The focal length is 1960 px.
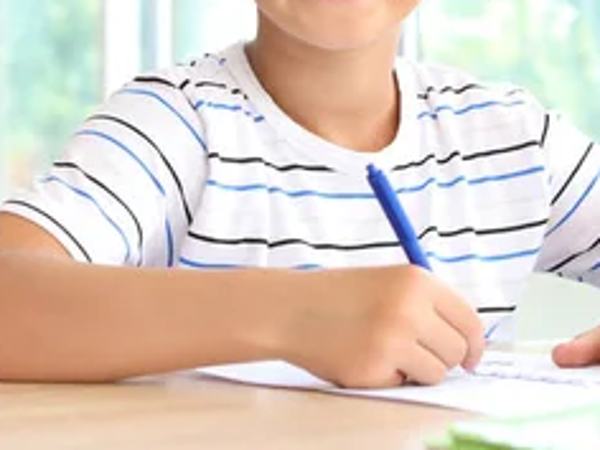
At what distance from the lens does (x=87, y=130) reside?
4.75ft

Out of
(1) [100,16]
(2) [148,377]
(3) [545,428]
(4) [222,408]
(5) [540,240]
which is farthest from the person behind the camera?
(1) [100,16]

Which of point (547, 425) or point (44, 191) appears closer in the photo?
point (547, 425)

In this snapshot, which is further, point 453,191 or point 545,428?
point 453,191

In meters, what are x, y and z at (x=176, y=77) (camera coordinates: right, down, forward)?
(-0.10, -0.11, 1.53)

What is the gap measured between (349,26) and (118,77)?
4.26 metres

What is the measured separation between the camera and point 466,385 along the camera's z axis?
3.27 ft

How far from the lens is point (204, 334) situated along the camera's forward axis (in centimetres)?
107

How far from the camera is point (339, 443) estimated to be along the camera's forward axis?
0.79 metres

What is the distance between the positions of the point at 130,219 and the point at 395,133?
0.90 ft

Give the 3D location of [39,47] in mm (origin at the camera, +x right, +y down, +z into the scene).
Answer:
(-833, -570, 6321)

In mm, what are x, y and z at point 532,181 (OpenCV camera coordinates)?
(187, -34, 1573)

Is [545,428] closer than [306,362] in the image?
Yes

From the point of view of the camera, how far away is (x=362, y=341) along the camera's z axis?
995mm

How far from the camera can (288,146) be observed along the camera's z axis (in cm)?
152

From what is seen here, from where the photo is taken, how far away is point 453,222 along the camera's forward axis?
5.08ft

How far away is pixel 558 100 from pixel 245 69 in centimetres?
245

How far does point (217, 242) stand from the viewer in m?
1.48

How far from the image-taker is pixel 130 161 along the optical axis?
142cm

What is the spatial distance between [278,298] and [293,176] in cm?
46

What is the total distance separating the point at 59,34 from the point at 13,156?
2.01 ft

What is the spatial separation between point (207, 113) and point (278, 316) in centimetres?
47

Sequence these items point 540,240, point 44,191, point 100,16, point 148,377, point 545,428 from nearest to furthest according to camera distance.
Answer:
point 545,428, point 148,377, point 44,191, point 540,240, point 100,16
